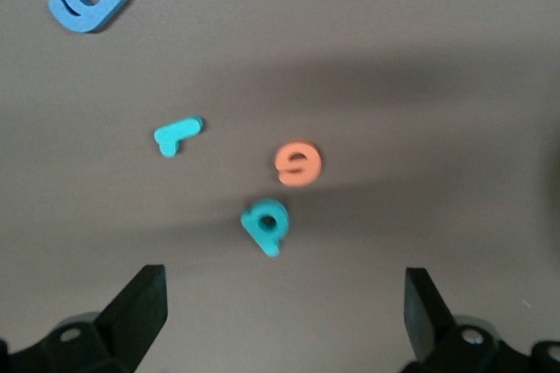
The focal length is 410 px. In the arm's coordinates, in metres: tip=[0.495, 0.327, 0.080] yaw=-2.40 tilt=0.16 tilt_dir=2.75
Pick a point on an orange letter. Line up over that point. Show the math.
Orange letter: at (298, 161)
Going straight down, the gripper lands at: (286, 193)
Offset right in the image ≈ 0.007 m
Offset up in the image ≈ 0.023 m
Image right, in the arm's axes = (cos(yaw), sin(yaw)) = (cos(-2.40), sin(-2.40)) = (-0.737, -0.675)
Image up, in the arm's axes = (-sin(yaw), cos(yaw)) = (0.675, -0.737)
Move = offset right · image right + offset up · image up = 0.007 · (-0.737, -0.675) + 0.023 · (0.675, -0.737) = (0.010, -0.022) m
Goal = tip + move = (0.495, 0.327) + (0.010, -0.022) = (0.505, 0.305) m
Length of the move = √(0.010² + (-0.022)²) = 0.024 m
Already lined up (within 0.02 m)? 0.024 ≥ 0.02, so no
